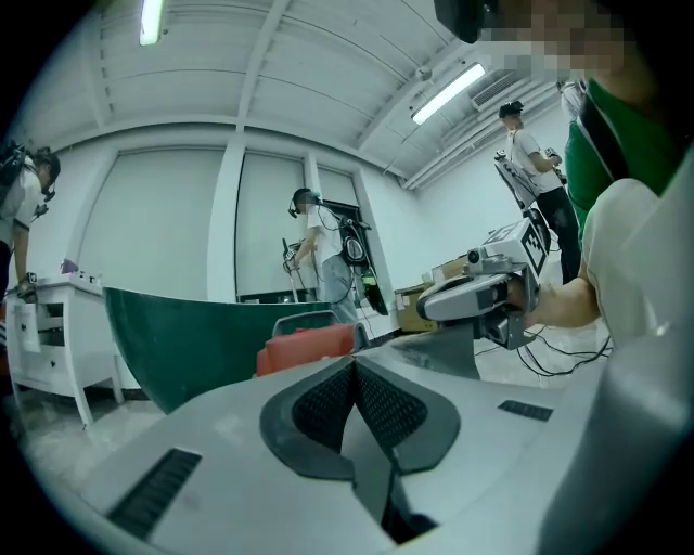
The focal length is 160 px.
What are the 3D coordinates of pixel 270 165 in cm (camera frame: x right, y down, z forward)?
(-102.4, -143.8, 173.3)

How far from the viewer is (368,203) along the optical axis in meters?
2.258

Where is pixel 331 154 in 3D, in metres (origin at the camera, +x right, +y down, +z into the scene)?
(-0.282, -1.802, 2.058)

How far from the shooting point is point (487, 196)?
2.018 m

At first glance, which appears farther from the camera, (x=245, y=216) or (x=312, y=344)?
(x=245, y=216)

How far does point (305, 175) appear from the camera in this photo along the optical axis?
1.930m

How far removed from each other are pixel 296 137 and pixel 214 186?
130.9 centimetres

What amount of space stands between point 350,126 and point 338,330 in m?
2.758

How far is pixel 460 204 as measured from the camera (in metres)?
2.404

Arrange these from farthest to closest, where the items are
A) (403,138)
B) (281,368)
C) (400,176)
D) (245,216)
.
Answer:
(400,176), (403,138), (245,216), (281,368)

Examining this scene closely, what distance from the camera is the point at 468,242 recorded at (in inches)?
92.67

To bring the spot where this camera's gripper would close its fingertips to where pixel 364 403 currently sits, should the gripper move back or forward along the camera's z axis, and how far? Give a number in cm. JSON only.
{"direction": "back", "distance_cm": 2.1}

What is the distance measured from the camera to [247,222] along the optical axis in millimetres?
1449

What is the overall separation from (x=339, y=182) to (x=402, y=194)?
1297mm

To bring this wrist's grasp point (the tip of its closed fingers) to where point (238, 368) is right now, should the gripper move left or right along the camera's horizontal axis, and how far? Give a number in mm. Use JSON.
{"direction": "left", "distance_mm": 448}

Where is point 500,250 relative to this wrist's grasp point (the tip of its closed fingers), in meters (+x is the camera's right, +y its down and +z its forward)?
(0.187, -0.088, 0.058)

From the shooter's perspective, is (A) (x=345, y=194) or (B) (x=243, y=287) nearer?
(B) (x=243, y=287)

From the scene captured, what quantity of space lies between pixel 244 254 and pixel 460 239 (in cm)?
311.3

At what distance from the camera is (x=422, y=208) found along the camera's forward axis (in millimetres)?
3002

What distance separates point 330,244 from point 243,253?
87.1cm

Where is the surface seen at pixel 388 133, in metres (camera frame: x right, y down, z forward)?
(0.591, -2.225, 2.017)

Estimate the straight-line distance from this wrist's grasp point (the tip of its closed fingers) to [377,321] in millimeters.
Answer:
1735

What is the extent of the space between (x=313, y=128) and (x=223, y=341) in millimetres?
2638

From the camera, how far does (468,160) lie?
2.139m

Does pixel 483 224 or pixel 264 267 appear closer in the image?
pixel 264 267

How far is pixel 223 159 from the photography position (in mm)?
1237

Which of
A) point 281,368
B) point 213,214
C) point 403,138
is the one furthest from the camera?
point 403,138
